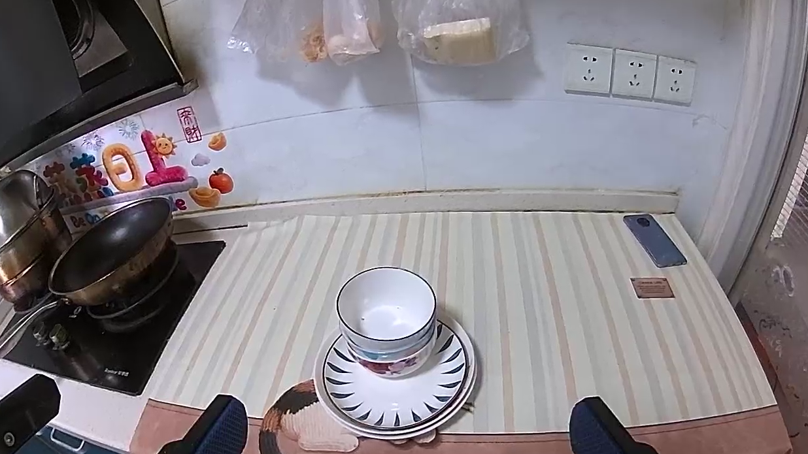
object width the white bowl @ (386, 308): 4.4 in
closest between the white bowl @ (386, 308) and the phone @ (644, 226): The white bowl
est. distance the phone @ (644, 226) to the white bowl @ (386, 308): 21.5 in
